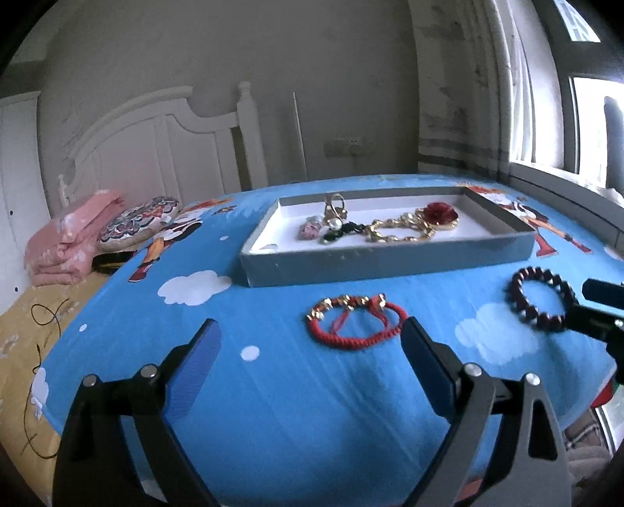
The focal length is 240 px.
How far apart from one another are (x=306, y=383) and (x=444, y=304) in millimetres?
112

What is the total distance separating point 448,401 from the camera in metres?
0.060

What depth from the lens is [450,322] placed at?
0.140 meters

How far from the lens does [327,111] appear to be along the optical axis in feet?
2.903

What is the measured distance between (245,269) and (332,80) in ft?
3.232

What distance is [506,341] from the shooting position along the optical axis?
112 mm

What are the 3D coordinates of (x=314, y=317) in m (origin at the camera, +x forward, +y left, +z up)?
(0.162, -0.002, -0.042)

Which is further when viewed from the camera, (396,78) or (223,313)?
(396,78)

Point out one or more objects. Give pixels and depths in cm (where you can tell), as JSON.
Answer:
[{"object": "red braided cord bracelet", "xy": [355, 322]}, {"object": "grey jewelry tray", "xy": [386, 259], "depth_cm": 18.6}]

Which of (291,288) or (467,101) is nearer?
(291,288)

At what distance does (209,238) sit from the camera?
1.096 feet

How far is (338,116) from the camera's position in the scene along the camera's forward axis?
2.938ft

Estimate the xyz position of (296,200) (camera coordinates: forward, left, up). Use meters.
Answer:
(0.341, 0.021, 0.081)

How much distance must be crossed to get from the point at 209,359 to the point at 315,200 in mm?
278

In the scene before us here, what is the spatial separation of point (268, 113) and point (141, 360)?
1015 millimetres

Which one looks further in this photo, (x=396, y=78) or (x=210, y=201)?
(x=396, y=78)

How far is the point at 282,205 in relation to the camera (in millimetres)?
344

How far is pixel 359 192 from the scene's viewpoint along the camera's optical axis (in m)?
0.331
